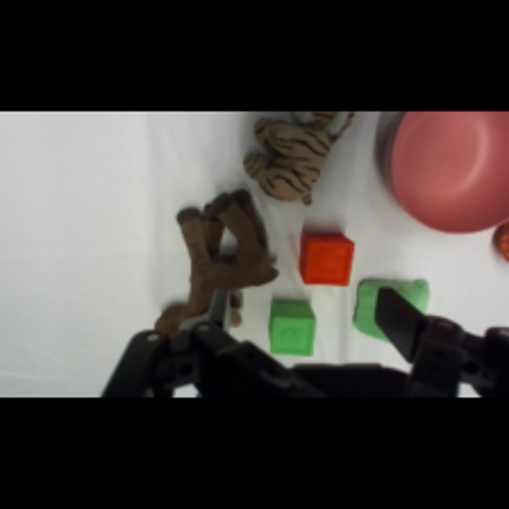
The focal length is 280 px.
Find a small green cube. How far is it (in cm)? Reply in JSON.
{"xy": [291, 326], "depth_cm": 36.4}
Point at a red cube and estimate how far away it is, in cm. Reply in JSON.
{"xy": [326, 257], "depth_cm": 33.5}
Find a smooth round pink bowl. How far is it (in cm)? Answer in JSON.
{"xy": [453, 169], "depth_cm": 34.7}
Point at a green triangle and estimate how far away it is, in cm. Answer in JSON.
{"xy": [366, 307], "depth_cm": 38.4}
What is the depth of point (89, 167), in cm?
35.3
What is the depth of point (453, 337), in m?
0.100
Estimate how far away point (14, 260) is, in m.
0.392
